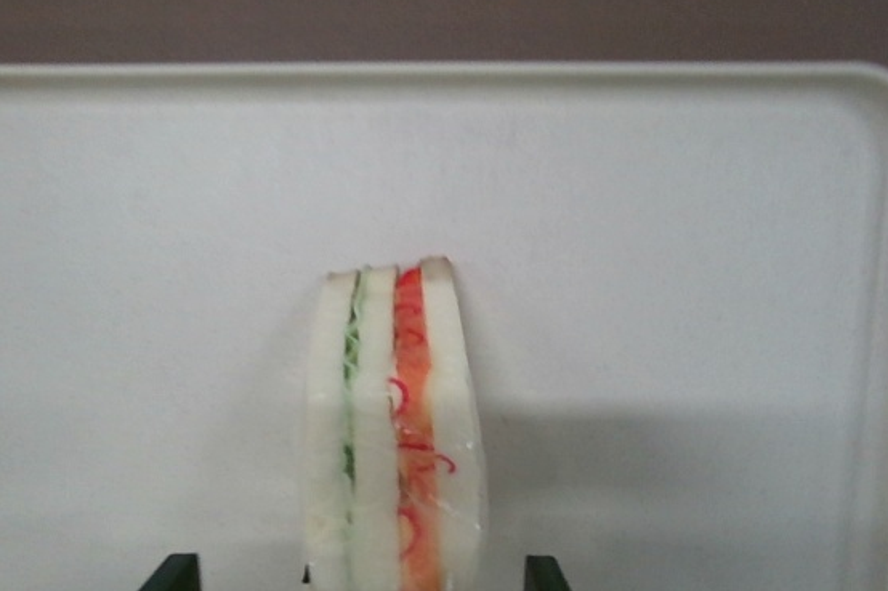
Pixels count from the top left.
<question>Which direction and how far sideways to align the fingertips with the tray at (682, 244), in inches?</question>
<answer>4.4 right</answer>
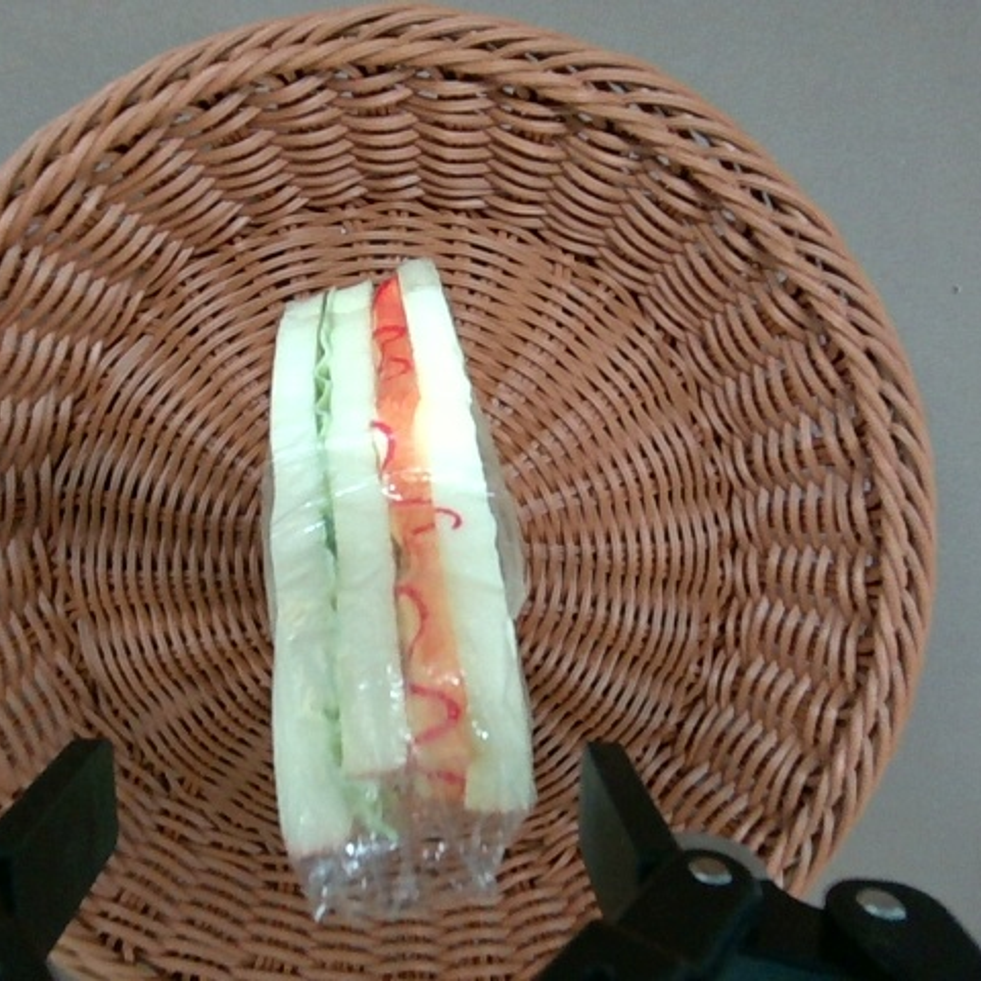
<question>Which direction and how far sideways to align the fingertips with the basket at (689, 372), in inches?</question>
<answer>3.9 right</answer>
